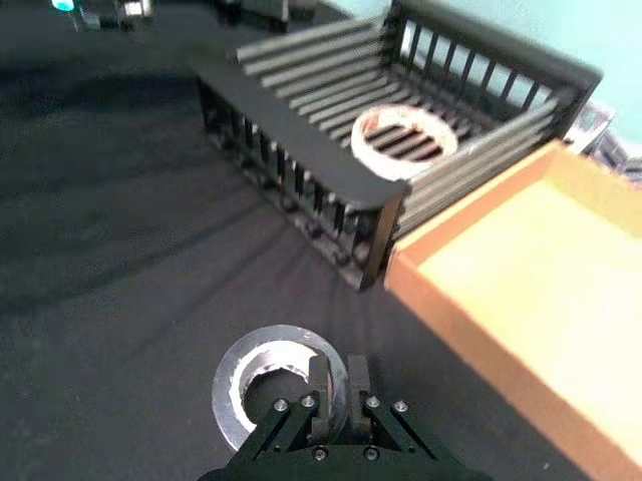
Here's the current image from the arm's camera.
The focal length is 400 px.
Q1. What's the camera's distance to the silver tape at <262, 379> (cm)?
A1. around 22.4 cm

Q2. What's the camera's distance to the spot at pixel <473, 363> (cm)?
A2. around 23.4 cm

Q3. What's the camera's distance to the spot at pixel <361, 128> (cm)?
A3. around 35.4 cm

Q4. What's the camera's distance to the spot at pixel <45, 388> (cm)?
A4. around 21.7 cm

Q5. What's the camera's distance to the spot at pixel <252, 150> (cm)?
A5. around 32.8 cm

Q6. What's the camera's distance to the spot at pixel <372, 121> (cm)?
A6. around 36.9 cm

